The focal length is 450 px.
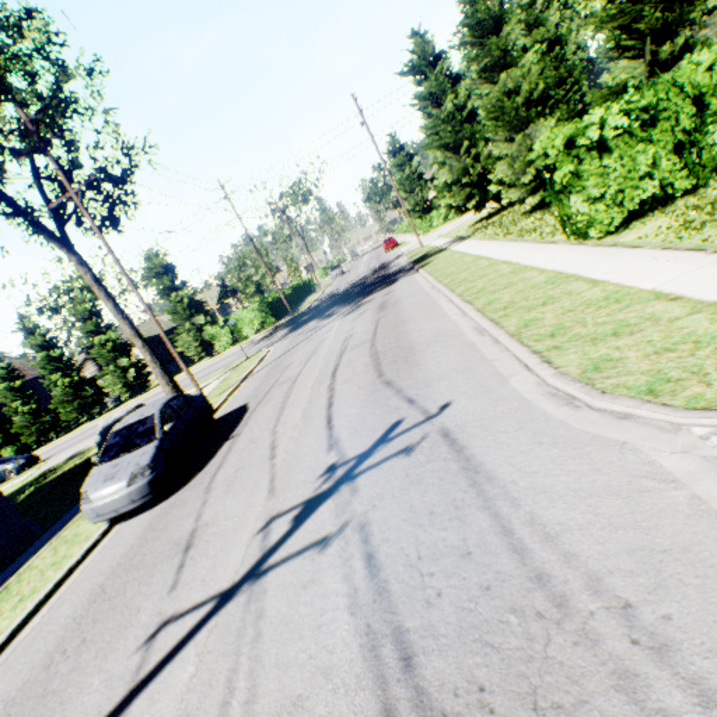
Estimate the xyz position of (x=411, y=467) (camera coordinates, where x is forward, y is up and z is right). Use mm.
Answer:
(5639, -1380, 651)

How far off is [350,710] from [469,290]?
447 inches

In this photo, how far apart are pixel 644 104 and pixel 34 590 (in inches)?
632

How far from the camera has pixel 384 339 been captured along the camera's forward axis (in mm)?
13042

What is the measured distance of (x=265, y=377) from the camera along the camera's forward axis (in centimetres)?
1713

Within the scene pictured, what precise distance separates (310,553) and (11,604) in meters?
6.66

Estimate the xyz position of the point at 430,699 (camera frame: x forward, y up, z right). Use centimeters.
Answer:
(279, -218, 45)

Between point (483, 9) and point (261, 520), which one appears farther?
point (483, 9)

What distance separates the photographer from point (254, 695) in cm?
345

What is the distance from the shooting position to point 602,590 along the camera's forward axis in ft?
9.71

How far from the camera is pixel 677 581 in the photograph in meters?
2.79

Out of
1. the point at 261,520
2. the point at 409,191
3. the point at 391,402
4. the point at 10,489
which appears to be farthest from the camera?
the point at 409,191

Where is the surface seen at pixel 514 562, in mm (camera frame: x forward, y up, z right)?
(3497, -1599, 1213)

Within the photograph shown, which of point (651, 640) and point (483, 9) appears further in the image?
point (483, 9)

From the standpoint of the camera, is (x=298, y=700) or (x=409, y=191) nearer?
(x=298, y=700)

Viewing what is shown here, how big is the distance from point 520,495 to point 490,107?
69.5 ft

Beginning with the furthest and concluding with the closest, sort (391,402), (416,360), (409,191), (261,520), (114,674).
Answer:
1. (409,191)
2. (416,360)
3. (391,402)
4. (261,520)
5. (114,674)

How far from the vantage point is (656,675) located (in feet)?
7.81

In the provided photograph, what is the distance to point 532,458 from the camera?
15.1 ft

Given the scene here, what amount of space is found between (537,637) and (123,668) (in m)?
4.31

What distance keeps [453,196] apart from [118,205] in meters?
19.9

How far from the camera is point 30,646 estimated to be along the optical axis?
607cm

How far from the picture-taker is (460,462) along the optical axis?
205 inches
